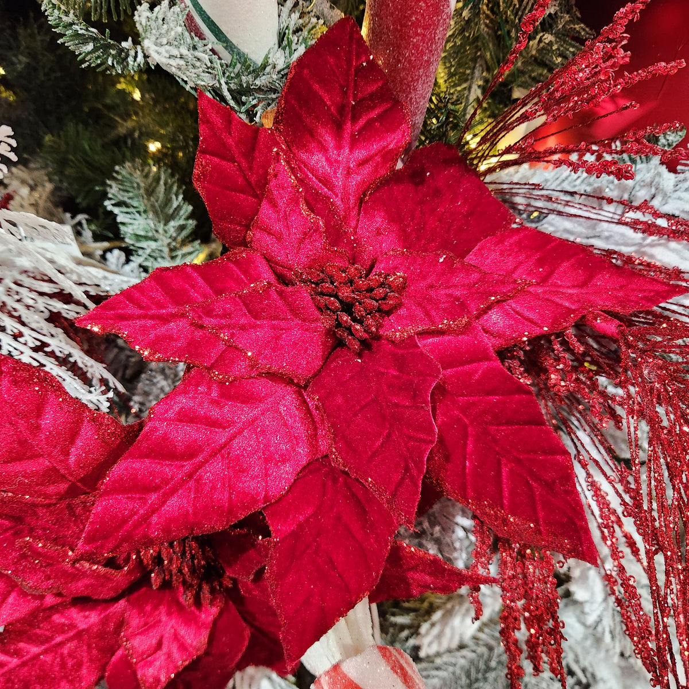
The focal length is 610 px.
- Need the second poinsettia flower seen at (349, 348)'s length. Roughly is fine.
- 260 mm
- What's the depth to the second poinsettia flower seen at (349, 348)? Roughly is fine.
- 254 mm
